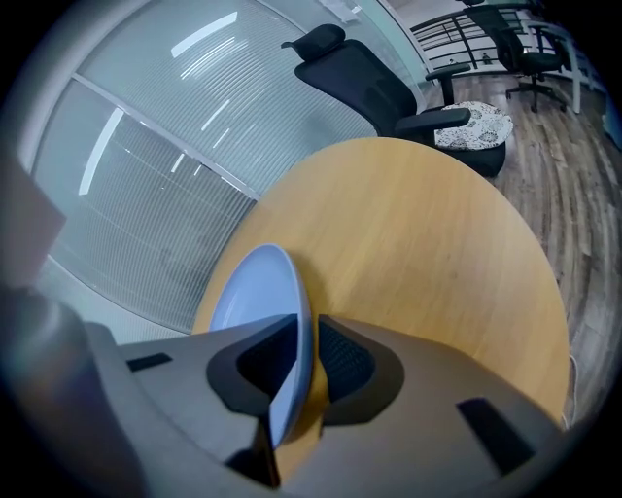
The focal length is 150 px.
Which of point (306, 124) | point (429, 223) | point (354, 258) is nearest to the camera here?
point (429, 223)

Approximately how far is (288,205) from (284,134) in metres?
0.67

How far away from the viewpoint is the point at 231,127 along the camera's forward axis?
57.3cm

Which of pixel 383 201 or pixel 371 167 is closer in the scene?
pixel 383 201

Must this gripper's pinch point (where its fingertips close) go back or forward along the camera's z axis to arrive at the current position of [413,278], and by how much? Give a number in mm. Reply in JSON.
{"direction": "back", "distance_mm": 27}

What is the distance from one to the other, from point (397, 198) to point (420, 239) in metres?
0.05

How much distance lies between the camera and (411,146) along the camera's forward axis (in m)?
0.13

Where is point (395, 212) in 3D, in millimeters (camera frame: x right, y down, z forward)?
(72, -27, 111)

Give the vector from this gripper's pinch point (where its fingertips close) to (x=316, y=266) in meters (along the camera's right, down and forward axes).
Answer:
(0.014, -0.031, 0.045)

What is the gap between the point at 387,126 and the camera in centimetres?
48.5

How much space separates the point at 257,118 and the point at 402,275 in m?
0.93

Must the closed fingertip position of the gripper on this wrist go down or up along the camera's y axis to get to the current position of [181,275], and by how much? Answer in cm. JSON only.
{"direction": "down", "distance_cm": 13.2}

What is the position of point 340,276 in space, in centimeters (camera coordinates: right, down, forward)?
(2.7, 2.8, 12.2)

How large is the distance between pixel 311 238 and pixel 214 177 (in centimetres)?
74.1

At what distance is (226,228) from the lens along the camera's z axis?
2.454 feet

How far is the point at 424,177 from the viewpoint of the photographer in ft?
0.34

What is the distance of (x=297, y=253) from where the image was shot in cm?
18.7

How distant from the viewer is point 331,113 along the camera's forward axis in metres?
0.76

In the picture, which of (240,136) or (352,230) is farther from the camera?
(240,136)

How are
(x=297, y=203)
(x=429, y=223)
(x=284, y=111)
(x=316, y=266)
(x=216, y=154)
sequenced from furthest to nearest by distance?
(x=284, y=111)
(x=216, y=154)
(x=297, y=203)
(x=316, y=266)
(x=429, y=223)

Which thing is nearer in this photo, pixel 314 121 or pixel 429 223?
pixel 429 223

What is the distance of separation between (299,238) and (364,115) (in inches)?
25.12

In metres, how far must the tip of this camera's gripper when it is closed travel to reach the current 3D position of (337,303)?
0.03

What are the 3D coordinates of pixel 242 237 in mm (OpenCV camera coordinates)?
(-246, -25, 509)

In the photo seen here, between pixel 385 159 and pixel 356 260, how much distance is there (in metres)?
0.13

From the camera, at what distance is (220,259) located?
727 millimetres

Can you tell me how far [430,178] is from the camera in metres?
0.10
